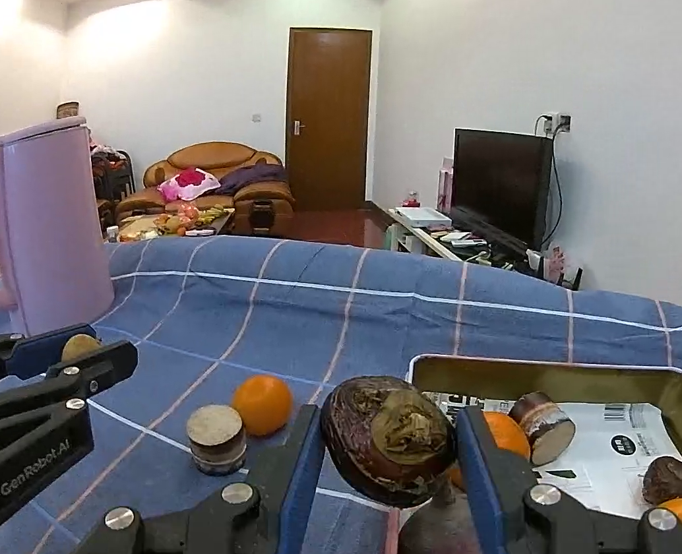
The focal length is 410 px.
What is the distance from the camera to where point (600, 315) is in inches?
10.67

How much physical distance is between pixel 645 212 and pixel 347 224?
3090 mm

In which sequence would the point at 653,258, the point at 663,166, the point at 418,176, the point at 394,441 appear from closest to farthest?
the point at 394,441 < the point at 663,166 < the point at 653,258 < the point at 418,176

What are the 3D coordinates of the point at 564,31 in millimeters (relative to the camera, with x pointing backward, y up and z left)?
(-1264, 1052, -878)

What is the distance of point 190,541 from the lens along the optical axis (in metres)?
0.06

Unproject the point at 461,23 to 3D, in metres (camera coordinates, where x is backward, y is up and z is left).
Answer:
(-2.127, 1.631, -0.702)

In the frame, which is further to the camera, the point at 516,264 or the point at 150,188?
the point at 150,188

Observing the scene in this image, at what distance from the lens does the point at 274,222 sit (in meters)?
3.29

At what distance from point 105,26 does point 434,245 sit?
4310 millimetres

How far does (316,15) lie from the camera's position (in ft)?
12.16

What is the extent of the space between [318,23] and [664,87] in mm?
3798

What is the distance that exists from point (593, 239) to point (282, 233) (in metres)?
2.50

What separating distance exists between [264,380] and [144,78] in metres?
4.50

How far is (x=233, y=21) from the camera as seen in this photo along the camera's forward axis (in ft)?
11.73

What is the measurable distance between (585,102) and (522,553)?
163.7 cm

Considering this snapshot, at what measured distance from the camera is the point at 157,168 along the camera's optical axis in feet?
11.70

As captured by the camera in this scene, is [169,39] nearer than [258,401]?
No

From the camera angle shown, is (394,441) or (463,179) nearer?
(394,441)

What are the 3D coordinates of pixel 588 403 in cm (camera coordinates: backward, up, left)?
(-23.2, -8.6, -17.0)

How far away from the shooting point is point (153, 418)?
9.58 inches

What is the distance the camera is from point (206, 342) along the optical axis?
13.19 inches

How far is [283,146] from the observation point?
412.6cm

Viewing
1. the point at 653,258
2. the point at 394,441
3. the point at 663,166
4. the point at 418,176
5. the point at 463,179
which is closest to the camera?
the point at 394,441
